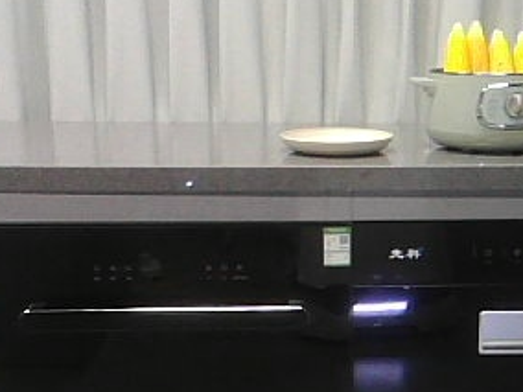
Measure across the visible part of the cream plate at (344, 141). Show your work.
Real size ≈ 17.3 cm
Edge pixels: (284, 141), (389, 141)
Size in the image = 389 − 284 = 105 px
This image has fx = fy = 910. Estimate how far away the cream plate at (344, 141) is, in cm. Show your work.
Distance = focal length × real size ÷ size in the image = 910 × 17.3 ÷ 105 = 149.9 cm
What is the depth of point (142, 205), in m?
1.40
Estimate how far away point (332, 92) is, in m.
1.98
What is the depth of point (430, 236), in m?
1.44
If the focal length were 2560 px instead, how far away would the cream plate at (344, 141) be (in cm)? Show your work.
Distance = focal length × real size ÷ size in the image = 2560 × 17.3 ÷ 105 = 421.8 cm
